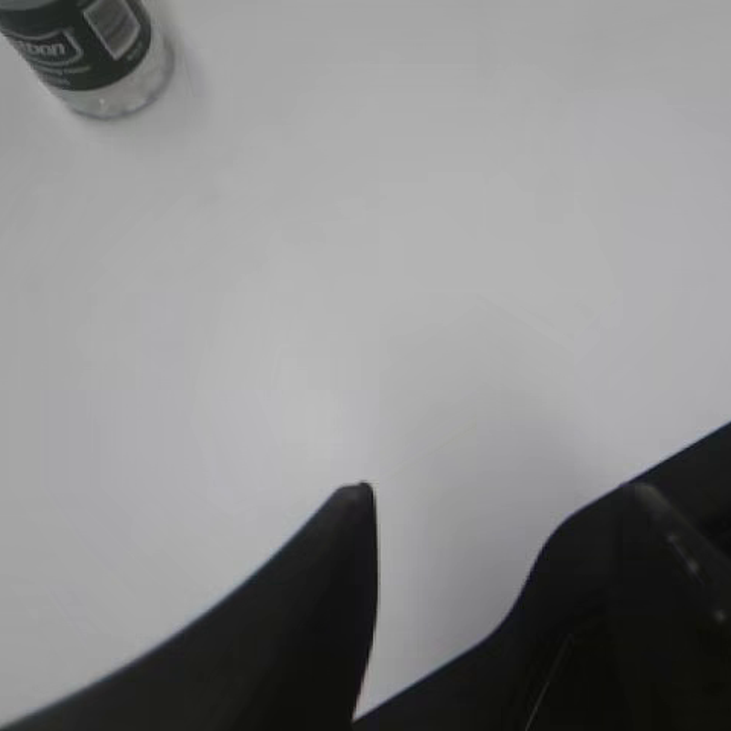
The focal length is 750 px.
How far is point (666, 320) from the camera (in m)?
0.35
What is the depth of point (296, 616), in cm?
8.1
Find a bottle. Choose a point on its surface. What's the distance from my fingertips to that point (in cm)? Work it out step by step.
Where the fingertips would meet: at (489, 535), depth ≈ 12.0 cm
Bottle: at (99, 52), depth ≈ 32.2 cm
Ahead = object depth − fingertip depth = 32.2 − 12.0 = 20.2 cm
Right of the fingertips ≈ -16.2 cm
Down from the fingertips ≈ -15.3 cm
Straight-line distance = √(ahead² + right² + down²) = √(20.2² + (-16.2)² + (-15.3)²) = 30.1 cm
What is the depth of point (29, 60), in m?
0.32
